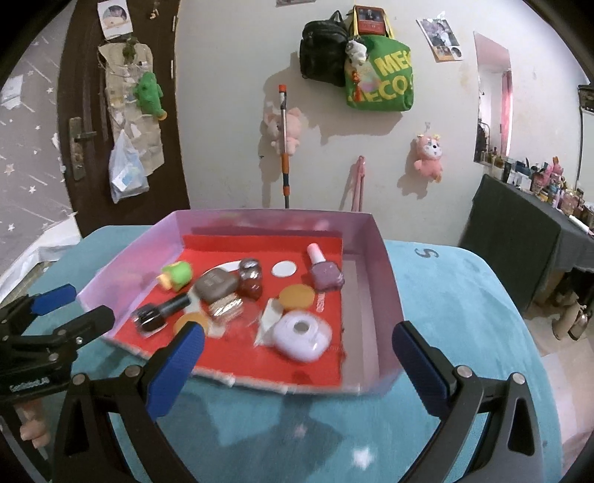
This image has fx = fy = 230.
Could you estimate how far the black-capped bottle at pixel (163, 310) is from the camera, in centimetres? Depth: 21.9 cm.
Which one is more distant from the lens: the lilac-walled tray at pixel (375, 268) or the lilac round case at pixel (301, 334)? The lilac-walled tray, by depth.
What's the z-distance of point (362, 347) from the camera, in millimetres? Around 200 mm.
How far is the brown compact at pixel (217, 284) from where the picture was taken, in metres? Somewhere near 0.254 m.
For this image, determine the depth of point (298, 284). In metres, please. It's about 0.253 m away.
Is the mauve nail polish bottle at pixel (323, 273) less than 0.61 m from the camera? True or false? True
